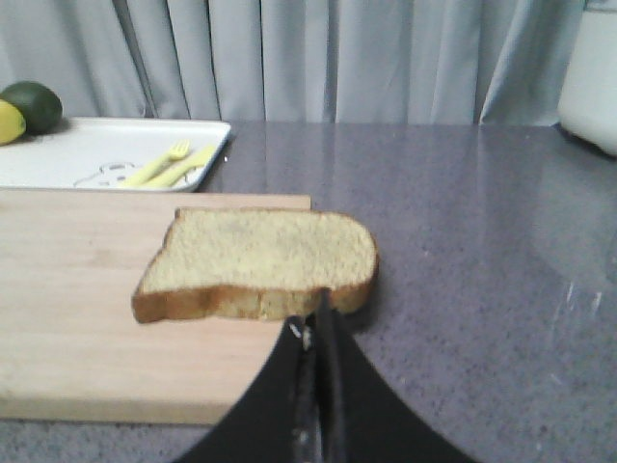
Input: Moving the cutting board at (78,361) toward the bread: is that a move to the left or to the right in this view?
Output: Right
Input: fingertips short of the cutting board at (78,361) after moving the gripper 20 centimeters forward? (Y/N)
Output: N
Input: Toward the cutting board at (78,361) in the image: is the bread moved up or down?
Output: Down
